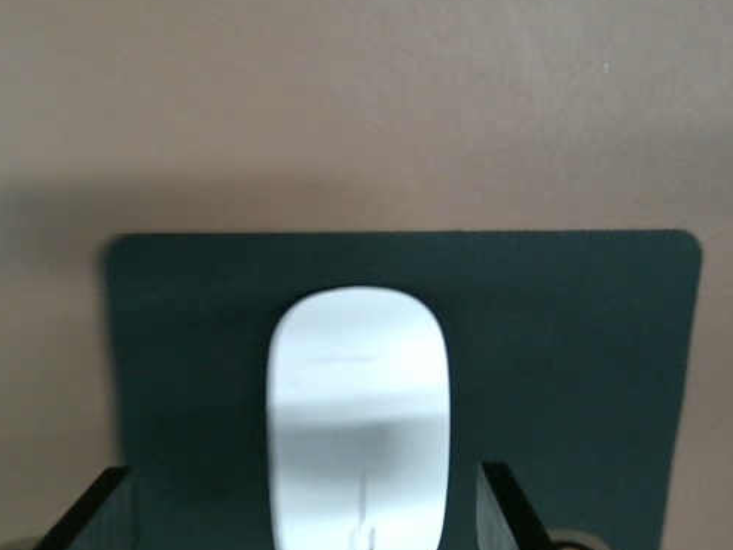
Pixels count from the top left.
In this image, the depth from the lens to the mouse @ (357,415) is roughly 19 cm.
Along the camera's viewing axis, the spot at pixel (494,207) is 20 cm out.
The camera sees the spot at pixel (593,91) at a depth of 19 cm.
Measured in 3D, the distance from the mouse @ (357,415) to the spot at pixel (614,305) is 10 cm.
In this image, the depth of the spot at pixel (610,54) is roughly 19 cm.
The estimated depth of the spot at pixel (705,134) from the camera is 20 cm.
